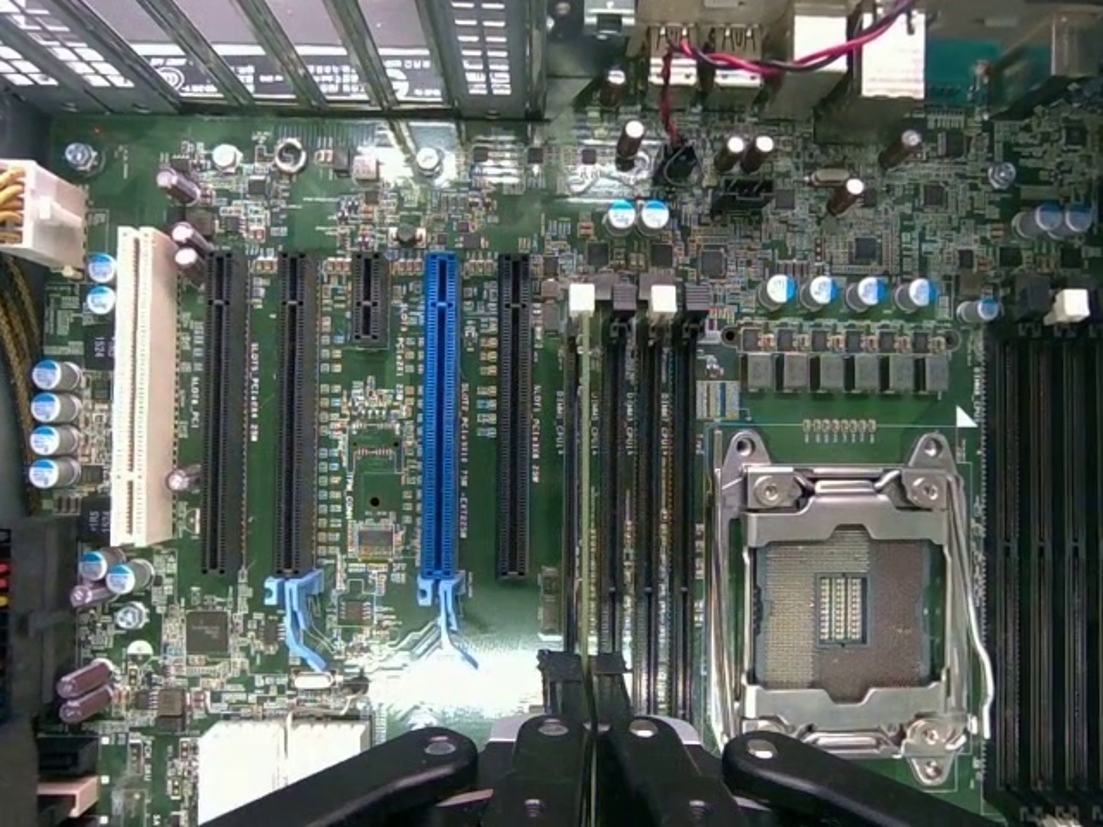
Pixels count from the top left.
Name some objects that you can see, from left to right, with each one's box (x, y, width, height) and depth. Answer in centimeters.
white power connector: [0, 159, 86, 111], 17.5 cm
green computer motherboard: [52, 110, 1051, 717], 19.3 cm
white expansion slot: [110, 227, 68, 319], 18.1 cm
black expansion slot: [202, 252, 48, 323], 18.7 cm
black expansion slot: [274, 252, 45, 323], 18.8 cm
black expansion slot: [350, 252, 41, 98], 18.8 cm
blue expansion slot: [417, 253, 45, 378], 18.7 cm
black expansion slot: [496, 255, 37, 324], 19.5 cm
black memory slot: [562, 333, 19, 320], 19.6 cm
black expansion slot: [598, 284, 38, 369], 19.0 cm
black expansion slot: [633, 315, 34, 400], 19.5 cm
black expansion slot: [669, 284, 43, 436], 18.0 cm
silver CPU socket: [707, 431, 286, 355], 19.5 cm
black expansion slot: [984, 322, 119, 502], 19.7 cm
black memory slot: [1020, 343, 36, 434], 19.7 cm
black memory slot: [1058, 355, 36, 432], 19.8 cm

